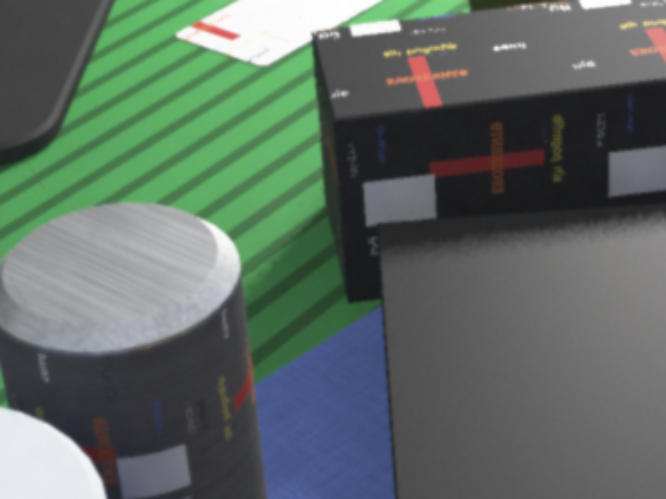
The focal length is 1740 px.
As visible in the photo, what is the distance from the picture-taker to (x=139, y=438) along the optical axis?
351 mm

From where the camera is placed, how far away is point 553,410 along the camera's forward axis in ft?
1.487

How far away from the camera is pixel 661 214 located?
0.528 meters

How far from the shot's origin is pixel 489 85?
1.795 ft

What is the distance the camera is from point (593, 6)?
589 millimetres

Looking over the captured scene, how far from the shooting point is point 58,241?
366 millimetres

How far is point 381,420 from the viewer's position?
52.2 cm
